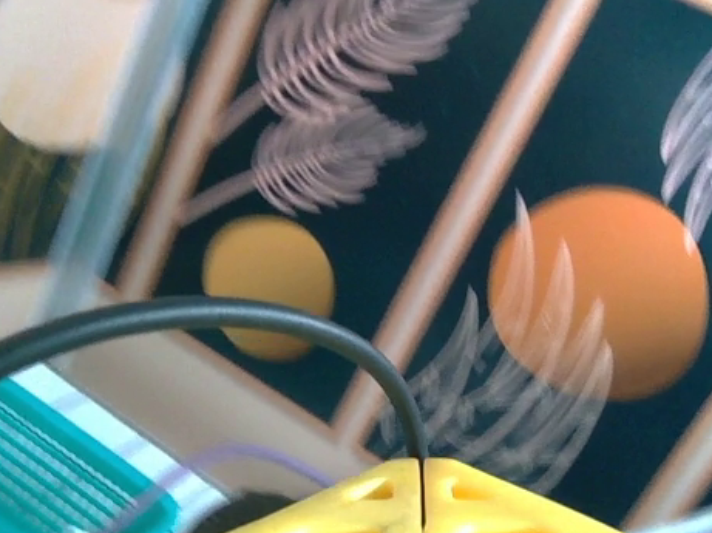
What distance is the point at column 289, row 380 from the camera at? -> 78.8 cm.
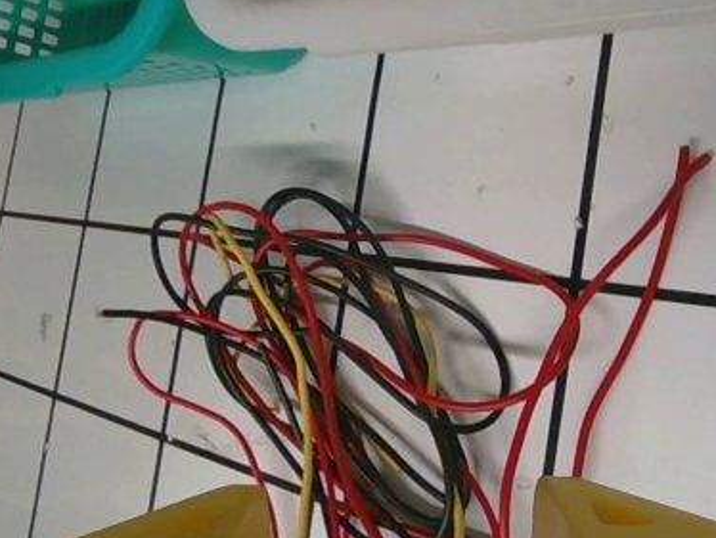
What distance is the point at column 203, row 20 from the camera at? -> 23.0 cm.
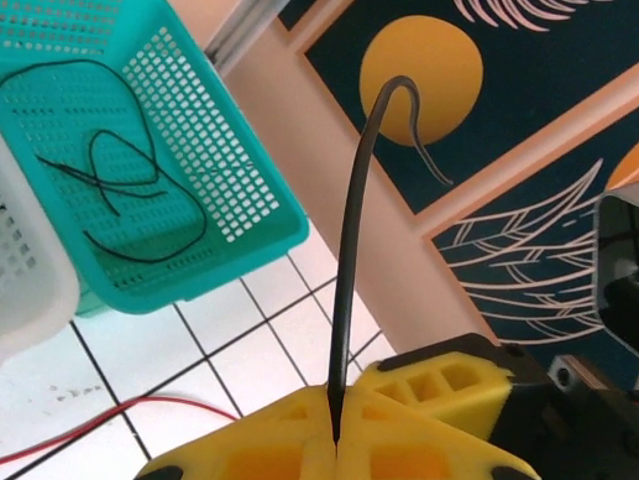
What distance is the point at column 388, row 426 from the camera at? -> 7.5 cm.
